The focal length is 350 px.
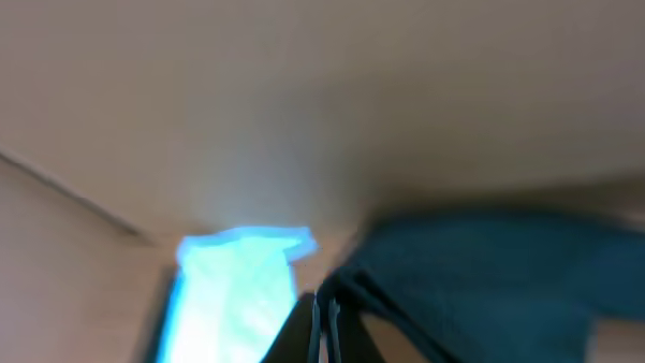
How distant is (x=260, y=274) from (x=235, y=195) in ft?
0.477

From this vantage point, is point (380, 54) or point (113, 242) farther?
point (113, 242)

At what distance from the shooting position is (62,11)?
25.2 centimetres

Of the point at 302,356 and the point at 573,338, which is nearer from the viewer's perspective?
the point at 302,356

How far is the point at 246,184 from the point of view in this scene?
0.474 meters

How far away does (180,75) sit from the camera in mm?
304

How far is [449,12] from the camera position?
0.244m

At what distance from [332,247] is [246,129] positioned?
0.285 m

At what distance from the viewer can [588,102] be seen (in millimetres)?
318

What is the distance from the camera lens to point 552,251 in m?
0.424

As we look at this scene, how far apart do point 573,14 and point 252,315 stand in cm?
51.6

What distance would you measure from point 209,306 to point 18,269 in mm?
280

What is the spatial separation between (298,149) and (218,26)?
0.552ft

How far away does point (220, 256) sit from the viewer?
1.931 ft

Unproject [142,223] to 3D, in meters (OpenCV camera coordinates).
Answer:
(-0.325, 0.077, 0.626)

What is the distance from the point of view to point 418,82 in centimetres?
30.2

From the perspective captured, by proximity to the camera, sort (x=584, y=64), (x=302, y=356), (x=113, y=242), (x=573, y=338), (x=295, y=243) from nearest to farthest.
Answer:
(x=302, y=356) → (x=584, y=64) → (x=573, y=338) → (x=295, y=243) → (x=113, y=242)

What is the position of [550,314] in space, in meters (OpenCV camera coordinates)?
(0.273, 0.159, 0.412)

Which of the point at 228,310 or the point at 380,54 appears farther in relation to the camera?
the point at 228,310

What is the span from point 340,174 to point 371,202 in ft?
0.297

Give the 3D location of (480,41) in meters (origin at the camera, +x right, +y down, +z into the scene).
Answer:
(0.120, -0.107, 0.264)

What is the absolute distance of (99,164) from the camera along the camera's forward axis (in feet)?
1.467

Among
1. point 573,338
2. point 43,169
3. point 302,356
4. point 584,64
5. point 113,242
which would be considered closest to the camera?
point 302,356
